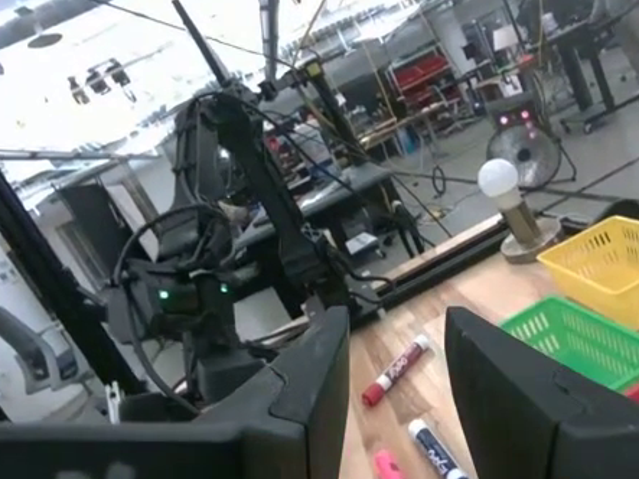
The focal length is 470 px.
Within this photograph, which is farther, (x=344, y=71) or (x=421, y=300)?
(x=344, y=71)

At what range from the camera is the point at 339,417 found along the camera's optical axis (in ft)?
0.279

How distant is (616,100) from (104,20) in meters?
4.384

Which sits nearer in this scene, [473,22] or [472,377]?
[472,377]

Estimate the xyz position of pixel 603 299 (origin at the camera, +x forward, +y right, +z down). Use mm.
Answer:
(438, 279, 59)

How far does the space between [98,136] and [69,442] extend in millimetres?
4584

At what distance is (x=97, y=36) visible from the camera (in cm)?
390.8

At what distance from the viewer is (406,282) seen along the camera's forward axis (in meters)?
0.803

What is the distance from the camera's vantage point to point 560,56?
12.777 feet

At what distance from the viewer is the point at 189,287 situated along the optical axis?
48.3 cm

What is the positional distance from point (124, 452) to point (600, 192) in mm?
3400

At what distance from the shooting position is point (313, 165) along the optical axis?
160.3 cm

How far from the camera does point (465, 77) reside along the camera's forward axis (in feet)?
13.320

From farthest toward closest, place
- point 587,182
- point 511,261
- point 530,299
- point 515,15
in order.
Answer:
point 515,15
point 587,182
point 511,261
point 530,299

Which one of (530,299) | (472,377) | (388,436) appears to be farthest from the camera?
(530,299)

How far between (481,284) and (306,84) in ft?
3.584

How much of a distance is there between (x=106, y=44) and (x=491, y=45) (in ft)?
10.582

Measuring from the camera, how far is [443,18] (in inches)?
155.67

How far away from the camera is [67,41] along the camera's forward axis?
3.894m

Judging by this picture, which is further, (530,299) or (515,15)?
(515,15)

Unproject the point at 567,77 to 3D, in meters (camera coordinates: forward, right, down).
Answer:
(3.923, 2.164, -1.415)

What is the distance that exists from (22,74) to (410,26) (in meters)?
3.188

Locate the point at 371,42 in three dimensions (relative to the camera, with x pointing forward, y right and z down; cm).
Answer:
(406.8, 45.9, -172.0)
